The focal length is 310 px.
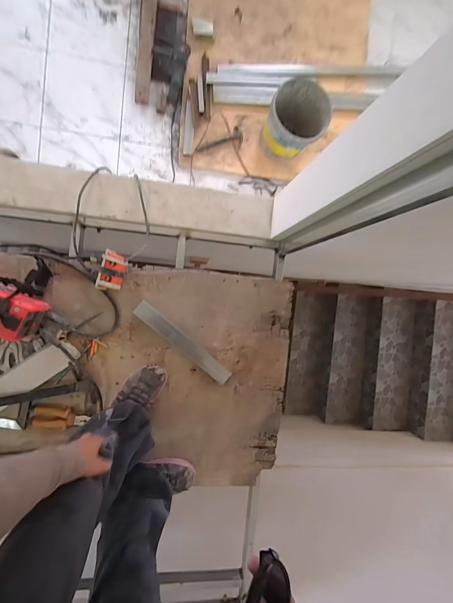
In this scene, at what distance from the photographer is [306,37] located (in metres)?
1.67

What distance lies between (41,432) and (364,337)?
209.8 centimetres

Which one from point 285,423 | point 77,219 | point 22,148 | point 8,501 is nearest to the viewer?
point 8,501

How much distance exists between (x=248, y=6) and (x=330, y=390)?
2447 millimetres

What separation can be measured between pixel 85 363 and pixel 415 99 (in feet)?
3.15

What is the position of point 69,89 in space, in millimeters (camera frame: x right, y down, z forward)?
(-786, -1059, 1530)

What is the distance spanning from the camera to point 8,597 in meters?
0.38

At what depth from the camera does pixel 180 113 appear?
158.7 cm

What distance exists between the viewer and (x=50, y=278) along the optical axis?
883 mm

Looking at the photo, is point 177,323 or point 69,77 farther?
point 69,77

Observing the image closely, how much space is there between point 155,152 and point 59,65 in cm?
61.1

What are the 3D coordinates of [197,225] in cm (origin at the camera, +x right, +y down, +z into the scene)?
(-9.1, -24.1, 96.8)

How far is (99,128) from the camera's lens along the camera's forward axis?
155.3 centimetres

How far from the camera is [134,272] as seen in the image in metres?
0.94

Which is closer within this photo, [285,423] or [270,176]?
[270,176]

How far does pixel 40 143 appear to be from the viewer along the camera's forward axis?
1500mm

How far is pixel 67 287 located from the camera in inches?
35.54

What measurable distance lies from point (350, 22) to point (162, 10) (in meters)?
1.00

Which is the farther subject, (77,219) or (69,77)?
(69,77)

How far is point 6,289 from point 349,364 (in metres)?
2.22

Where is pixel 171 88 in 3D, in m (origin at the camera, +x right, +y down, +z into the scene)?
(-0.282, -1.095, 1.573)

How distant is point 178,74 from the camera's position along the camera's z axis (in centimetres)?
154.4

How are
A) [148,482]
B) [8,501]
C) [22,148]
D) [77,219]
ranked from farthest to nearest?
[22,148] > [77,219] > [148,482] > [8,501]
